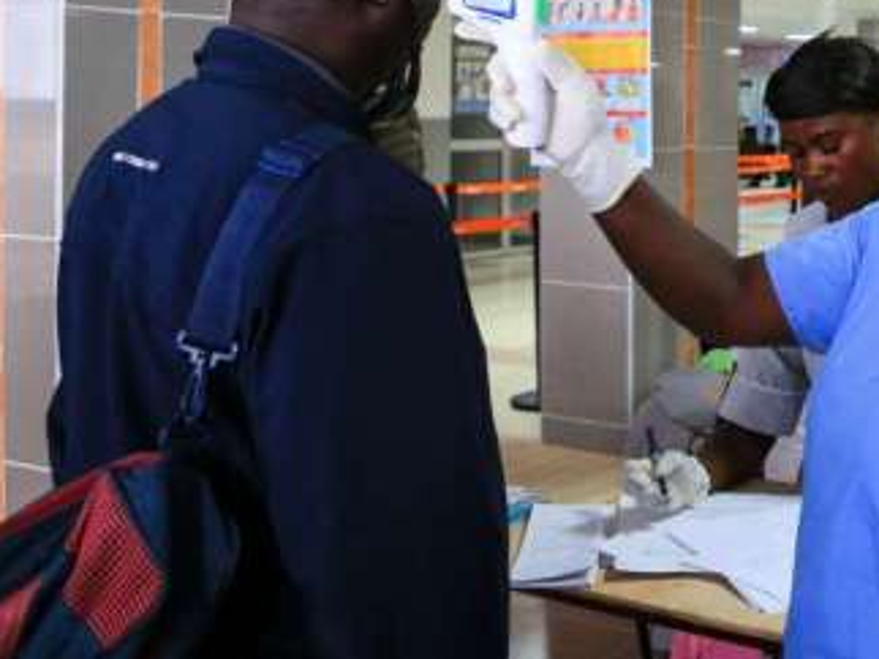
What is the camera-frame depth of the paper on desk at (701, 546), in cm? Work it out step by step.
Opposite edges: (607, 539), (794, 561)
Actual span parallel to the image plane ≈ 28.9 cm
Span in pixels = √((794 − 607)² + (561 − 539)²) = 188 px
Focal length ≈ 1450 px
Distance = focal length × actual span / span in pixels = 1450 × 28.9 / 188 = 222.9 cm
